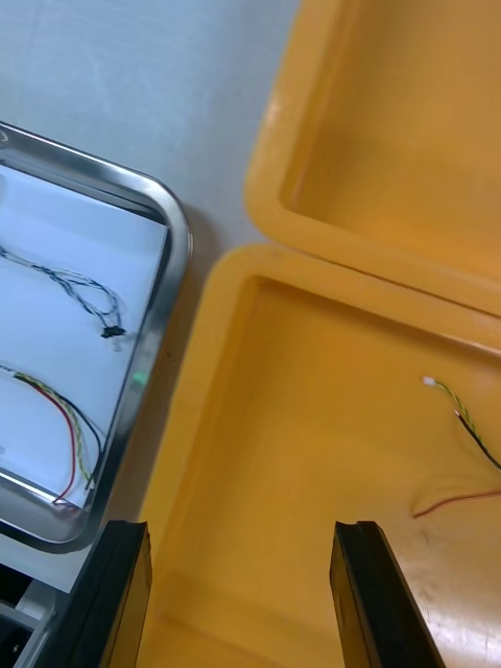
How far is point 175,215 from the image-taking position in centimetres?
22.6

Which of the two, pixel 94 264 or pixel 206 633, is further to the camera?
pixel 206 633

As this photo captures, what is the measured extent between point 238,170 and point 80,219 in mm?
106

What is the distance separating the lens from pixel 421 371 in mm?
251

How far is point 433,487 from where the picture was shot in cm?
26.2

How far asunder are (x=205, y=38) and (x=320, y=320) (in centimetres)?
18.1

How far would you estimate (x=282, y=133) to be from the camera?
0.18 m

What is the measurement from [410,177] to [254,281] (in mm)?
118

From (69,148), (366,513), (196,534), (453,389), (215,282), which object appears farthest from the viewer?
(196,534)

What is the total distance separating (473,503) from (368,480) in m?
0.07

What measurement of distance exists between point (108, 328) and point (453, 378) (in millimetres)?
222

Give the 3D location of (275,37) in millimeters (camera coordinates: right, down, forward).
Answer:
(19, -170, 234)

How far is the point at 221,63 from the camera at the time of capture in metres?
0.24

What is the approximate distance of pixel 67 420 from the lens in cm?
29.1

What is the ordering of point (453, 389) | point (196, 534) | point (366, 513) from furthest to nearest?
1. point (196, 534)
2. point (366, 513)
3. point (453, 389)

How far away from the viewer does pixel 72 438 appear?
0.963 ft

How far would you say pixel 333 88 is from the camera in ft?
0.76

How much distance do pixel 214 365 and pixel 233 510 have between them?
13.6 cm

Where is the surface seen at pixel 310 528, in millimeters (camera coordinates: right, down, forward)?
(47, 133, 280)

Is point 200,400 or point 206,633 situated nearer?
point 200,400

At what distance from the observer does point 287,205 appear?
195 millimetres

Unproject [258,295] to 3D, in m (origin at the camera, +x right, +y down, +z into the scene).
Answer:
(0.010, -0.024, 0.258)

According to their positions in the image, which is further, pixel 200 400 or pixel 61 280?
pixel 61 280
